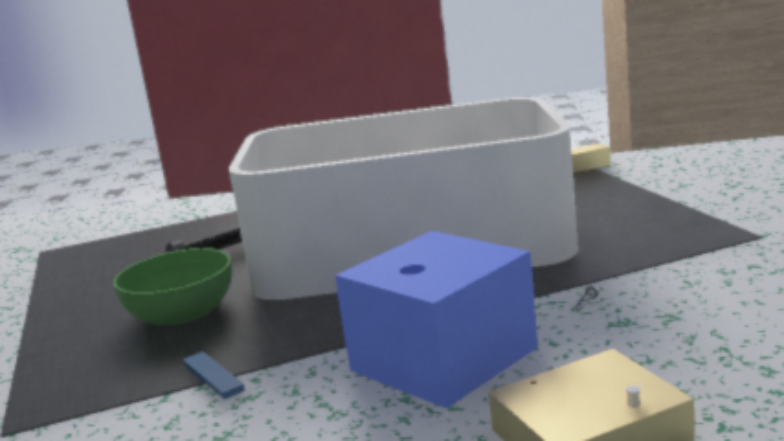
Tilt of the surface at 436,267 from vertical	90°
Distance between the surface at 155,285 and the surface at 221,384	210 millimetres
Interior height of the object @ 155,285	36 millimetres
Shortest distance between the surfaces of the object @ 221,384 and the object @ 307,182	107 millimetres
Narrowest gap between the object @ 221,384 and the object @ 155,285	62 millimetres
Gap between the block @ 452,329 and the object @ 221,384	74 millimetres
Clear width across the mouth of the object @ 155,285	95 millimetres
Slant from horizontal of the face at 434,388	90°
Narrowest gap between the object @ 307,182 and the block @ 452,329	81 millimetres
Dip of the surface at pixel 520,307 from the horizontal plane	90°
